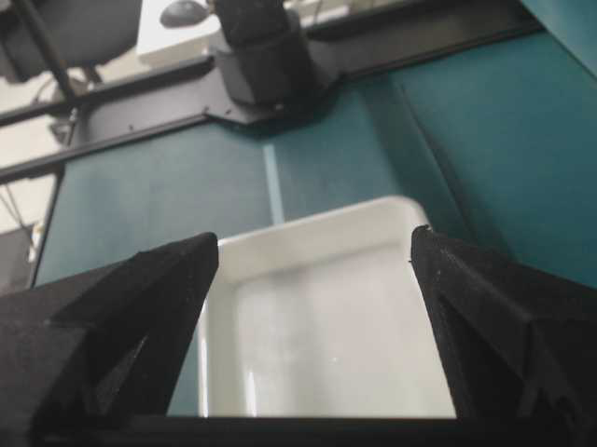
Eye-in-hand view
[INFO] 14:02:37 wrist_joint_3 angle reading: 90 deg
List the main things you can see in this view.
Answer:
There is an empty white tray on a teal surface, a black bar with a dark mount on it, and the dark gripper fingers.
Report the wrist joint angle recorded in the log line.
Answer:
The log records a wrist joint angle of 90 degrees.
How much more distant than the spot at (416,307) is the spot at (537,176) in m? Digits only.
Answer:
0.085
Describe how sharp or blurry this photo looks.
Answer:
The photo is somewhat soft and blurry overall.
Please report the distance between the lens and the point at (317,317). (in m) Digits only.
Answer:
0.572
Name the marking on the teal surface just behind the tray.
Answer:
a pale, light-blue stripe
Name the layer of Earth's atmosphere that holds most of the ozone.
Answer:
the stratosphere
